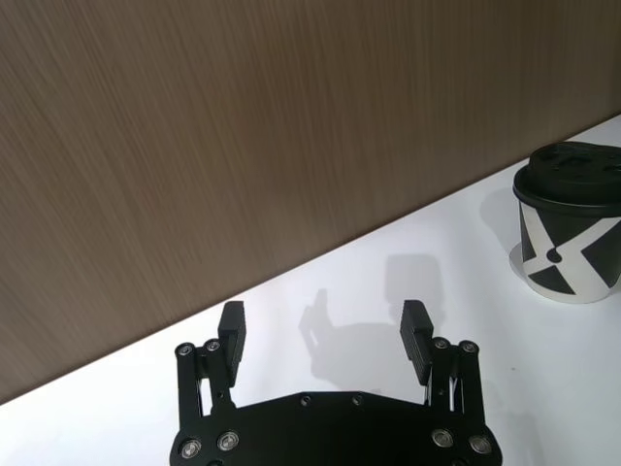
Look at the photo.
lens-to-surface at column 423, row 114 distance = 16.9 inches
lens-to-surface at column 378, row 383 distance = 10.3 inches
the surface at column 223, row 49 distance to camera = 12.2 inches
the surface at column 589, row 307 depth (from camera) = 11.1 inches
viewer distance to the surface at column 152, row 83 = 11.6 inches
point-to-point distance the surface at column 152, row 83–the surface at column 423, row 114 = 11.2 inches
3D distance between the surface at column 46, row 364 and the surface at column 303, row 271 = 9.7 inches
